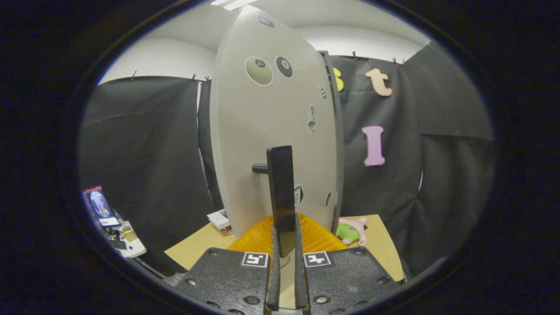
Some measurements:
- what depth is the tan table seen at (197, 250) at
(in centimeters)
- Approximately 48.7 cm
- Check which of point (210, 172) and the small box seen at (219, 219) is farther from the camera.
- Point (210, 172)
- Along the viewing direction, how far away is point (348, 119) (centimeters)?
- Approximately 82.8 cm
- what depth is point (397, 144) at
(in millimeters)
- Approximately 736 mm
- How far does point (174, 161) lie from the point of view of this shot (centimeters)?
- Approximately 88.1 cm
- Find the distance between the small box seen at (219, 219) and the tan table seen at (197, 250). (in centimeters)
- Approximately 27.5 cm
